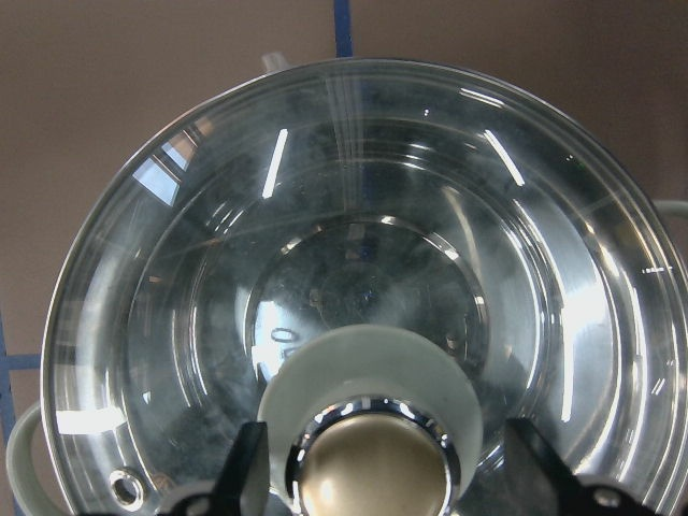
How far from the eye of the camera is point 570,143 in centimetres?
17.7

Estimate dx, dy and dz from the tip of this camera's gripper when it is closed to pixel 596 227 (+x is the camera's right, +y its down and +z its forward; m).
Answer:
(0.083, -0.070, 0.030)

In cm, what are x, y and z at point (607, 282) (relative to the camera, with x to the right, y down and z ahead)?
(10.2, 1.1, 19.6)

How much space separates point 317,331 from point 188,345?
0.231 feet

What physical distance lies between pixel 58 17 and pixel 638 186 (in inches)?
13.07

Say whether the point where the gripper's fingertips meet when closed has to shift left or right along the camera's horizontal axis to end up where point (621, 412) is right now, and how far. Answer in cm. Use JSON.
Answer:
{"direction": "right", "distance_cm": 9.8}

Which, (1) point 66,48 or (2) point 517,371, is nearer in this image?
(2) point 517,371

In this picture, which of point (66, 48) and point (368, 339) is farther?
point (66, 48)

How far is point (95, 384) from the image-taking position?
193mm

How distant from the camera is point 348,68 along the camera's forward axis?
175mm

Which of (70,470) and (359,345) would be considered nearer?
(359,345)

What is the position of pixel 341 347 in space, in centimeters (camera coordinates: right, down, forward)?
(-0.3, 2.8, 14.8)

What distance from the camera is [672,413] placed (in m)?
0.186

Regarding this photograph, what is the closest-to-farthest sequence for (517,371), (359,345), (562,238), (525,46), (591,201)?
(359,345)
(591,201)
(562,238)
(517,371)
(525,46)

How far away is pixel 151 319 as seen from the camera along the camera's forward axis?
220 mm

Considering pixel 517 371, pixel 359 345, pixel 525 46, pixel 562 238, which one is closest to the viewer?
pixel 359 345

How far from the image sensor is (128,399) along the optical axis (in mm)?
204

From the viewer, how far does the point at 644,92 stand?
0.993ft

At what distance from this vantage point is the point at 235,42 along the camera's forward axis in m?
0.303

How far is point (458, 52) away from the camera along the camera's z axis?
30.2 cm

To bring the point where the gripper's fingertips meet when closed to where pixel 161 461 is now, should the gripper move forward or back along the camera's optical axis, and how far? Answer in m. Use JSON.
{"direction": "forward", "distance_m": 0.049}

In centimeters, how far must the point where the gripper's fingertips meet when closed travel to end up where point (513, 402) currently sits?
13.3

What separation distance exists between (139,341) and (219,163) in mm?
83

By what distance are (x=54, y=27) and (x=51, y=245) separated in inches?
5.32

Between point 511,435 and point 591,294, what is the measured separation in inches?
3.55

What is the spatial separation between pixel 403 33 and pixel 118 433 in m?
0.262

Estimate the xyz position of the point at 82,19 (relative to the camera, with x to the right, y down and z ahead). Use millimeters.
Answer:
(-165, -144, 303)
